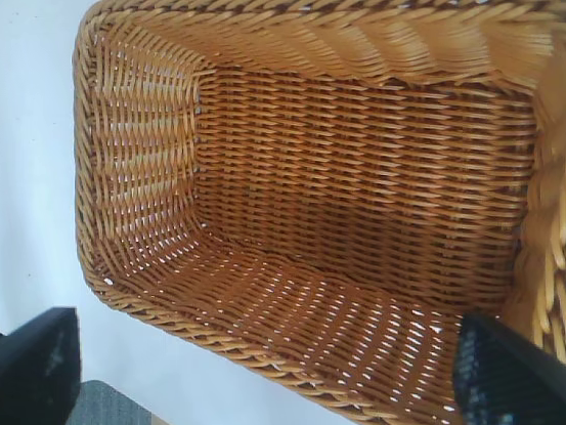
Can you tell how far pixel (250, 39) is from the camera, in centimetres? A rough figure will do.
28
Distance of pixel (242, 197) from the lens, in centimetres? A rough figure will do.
36
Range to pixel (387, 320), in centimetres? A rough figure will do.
29
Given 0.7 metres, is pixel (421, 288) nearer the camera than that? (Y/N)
Y.
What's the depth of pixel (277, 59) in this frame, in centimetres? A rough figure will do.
30
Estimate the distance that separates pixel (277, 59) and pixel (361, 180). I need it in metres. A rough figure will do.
0.09
